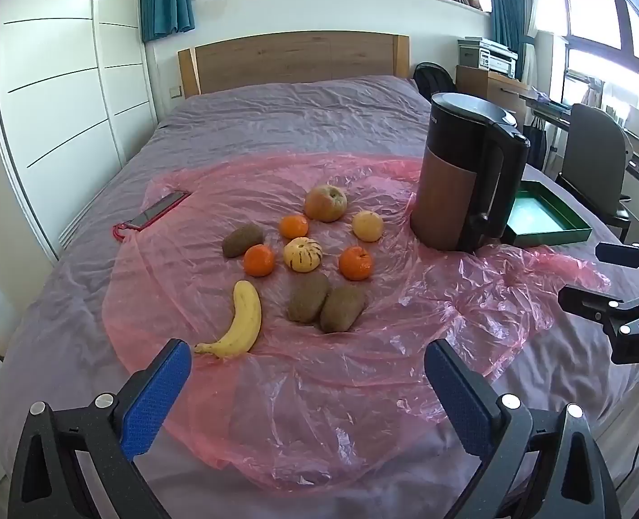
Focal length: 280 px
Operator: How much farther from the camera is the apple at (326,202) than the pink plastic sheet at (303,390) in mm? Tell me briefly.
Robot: Estimated 214 mm.
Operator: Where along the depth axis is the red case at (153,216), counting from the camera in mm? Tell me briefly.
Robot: Around 524 mm.
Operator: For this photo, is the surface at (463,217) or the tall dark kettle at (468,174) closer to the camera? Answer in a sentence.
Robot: It looks like the tall dark kettle at (468,174) is nearer.
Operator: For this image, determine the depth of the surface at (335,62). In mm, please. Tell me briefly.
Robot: Around 1485 mm.
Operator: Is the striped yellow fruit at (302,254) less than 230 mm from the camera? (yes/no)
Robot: No.
